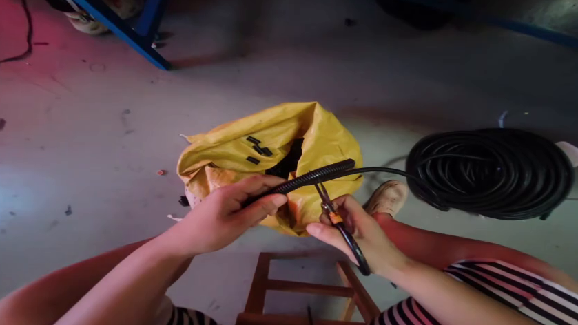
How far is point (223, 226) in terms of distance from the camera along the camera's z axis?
212mm

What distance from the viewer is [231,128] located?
0.523 metres

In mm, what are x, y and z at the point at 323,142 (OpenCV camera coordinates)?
(87, -65, 537)

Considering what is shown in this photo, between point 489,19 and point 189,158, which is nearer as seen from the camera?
point 189,158

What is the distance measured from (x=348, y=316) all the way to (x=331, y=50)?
1.062m

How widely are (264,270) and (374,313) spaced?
0.291 meters

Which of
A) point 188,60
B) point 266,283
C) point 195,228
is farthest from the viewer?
point 188,60

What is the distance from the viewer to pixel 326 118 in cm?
50.8

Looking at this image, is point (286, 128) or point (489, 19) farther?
point (489, 19)

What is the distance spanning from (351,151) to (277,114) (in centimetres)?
24.7

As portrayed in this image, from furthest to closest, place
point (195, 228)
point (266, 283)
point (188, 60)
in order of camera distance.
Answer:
point (188, 60)
point (266, 283)
point (195, 228)

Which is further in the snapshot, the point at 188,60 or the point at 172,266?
the point at 188,60

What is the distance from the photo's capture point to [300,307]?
2.384ft

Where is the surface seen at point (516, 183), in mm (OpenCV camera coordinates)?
(673, 80, 586)

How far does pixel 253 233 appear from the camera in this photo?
0.682 m

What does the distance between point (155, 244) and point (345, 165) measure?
22.4 centimetres

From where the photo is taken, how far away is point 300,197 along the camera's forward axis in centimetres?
52.7

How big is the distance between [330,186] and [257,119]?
0.284 m

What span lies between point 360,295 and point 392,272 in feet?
1.286

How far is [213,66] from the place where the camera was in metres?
0.711

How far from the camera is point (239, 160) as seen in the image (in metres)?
0.594

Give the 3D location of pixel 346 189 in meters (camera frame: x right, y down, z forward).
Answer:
(0.157, 0.096, 0.578)

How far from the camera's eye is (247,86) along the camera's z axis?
27.93 inches
